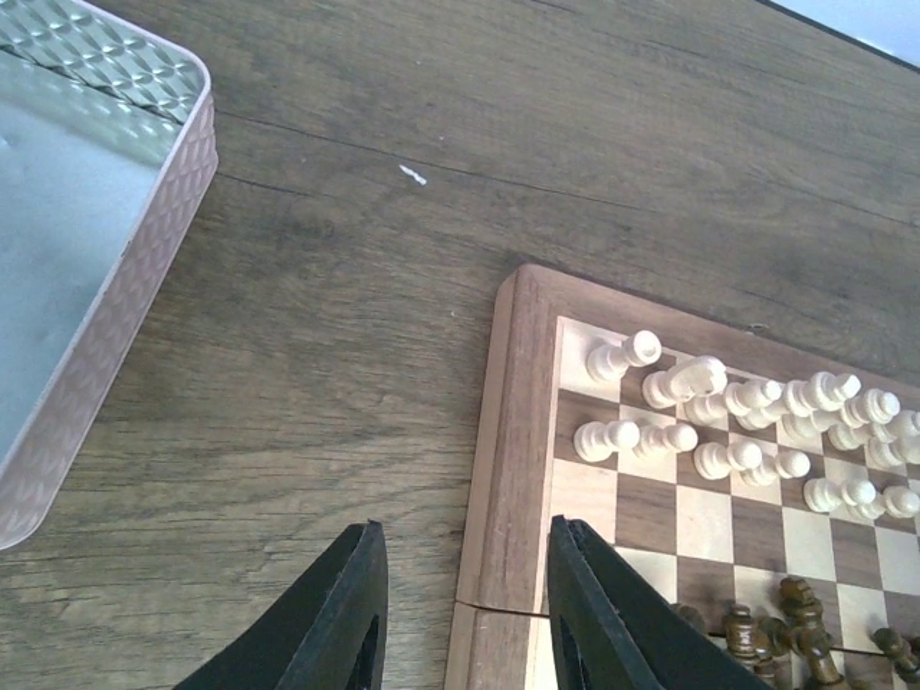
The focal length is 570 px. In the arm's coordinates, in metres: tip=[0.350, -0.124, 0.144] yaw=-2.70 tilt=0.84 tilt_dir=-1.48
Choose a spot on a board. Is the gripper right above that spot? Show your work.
Board: at (713, 545)
Going straight down, the gripper lands at: (342, 553)
Offset right in the image ≈ 0.155 m
Offset up in the image ≈ 0.002 m
Image right, in the arm's axes = (cos(yaw), sin(yaw)) = (cos(-2.70), sin(-2.70)) = (-0.904, -0.427)
Image up, in the arm's axes = (-sin(yaw), cos(yaw)) = (0.427, -0.904)
Move = offset right × image right + offset up × image up = 0.155 × (-0.904, -0.427) + 0.002 × (0.427, -0.904) = (-0.139, -0.068) m
New position = tip + move = (0.350, -0.124) + (-0.139, -0.068) = (0.211, -0.192) m
Distance to move = √((-0.139)² + (-0.068)²) = 0.155 m
Lined up (within 0.02 m)? 0.155 ≥ 0.02, so no
